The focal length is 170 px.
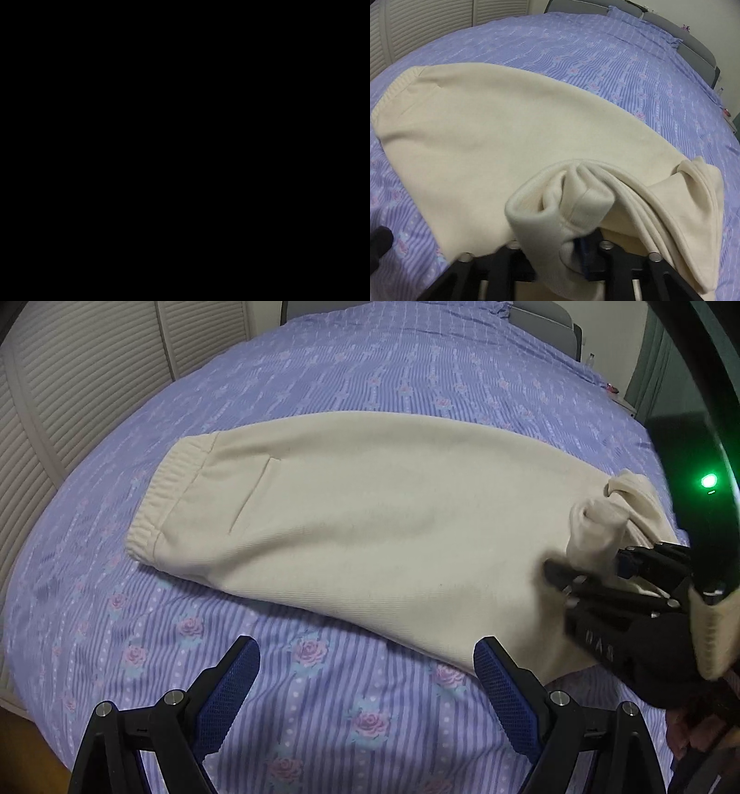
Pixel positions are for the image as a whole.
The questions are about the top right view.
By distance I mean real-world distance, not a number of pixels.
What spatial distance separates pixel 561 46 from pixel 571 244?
0.54 meters

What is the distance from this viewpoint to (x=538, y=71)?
32.7 cm

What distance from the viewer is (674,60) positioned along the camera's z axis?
2.838ft

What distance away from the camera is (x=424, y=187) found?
0.14 meters

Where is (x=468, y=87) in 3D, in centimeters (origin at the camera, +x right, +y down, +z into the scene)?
(-13.6, -10.3, 22.4)

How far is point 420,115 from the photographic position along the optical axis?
0.18m

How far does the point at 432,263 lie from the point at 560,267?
152 mm

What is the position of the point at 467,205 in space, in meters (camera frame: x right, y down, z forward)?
(-0.082, 0.049, 0.133)

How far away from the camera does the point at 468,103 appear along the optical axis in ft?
0.69

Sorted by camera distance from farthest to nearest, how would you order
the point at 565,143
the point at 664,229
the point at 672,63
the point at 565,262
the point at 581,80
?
the point at 672,63 → the point at 581,80 → the point at 565,143 → the point at 664,229 → the point at 565,262

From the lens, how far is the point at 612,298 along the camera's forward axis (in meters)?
0.04

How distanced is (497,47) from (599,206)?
51.5 cm

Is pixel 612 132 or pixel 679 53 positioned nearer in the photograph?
pixel 612 132

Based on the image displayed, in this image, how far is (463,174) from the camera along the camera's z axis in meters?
0.15

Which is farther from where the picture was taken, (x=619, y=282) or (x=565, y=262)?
(x=565, y=262)

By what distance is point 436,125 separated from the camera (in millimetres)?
178

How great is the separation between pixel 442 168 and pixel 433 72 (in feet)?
0.70
